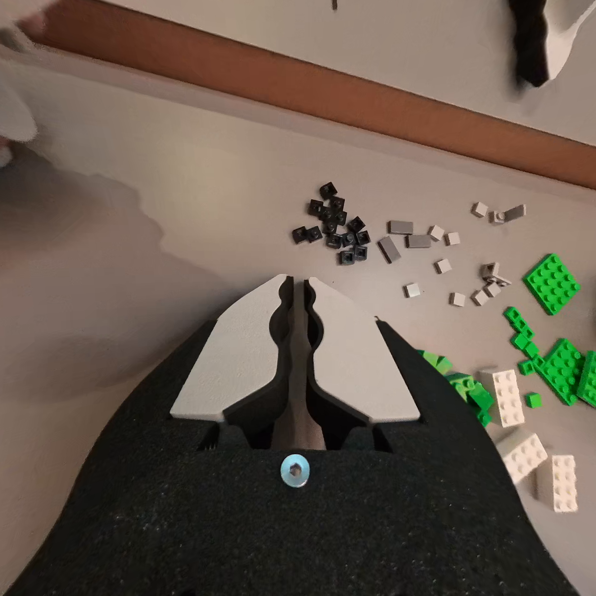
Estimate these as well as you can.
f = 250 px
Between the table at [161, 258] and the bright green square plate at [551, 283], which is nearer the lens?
table
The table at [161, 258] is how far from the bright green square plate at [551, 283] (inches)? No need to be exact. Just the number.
10
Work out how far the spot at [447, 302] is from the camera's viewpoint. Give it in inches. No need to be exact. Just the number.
6
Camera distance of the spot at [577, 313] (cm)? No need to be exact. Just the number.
18
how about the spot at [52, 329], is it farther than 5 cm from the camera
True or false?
True.
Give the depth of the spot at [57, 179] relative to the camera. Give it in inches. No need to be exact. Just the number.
5
